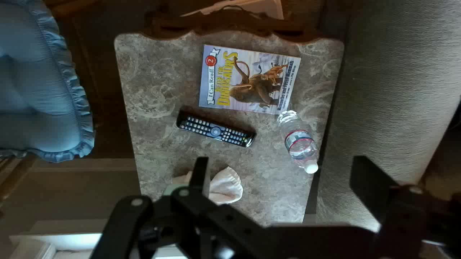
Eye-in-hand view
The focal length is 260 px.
the magazine breadth = 15.2 cm
the magazine measured length = 22.7 cm
the white cloth/the remote control closer to camera = The remote control
est. distance the magazine located at column 249, row 76 to the remote control located at column 194, row 123 = 18.0 cm
point-to-point distance the white cloth located at column 226, row 189–the large round button located at column 215, row 130 = 20.9 cm
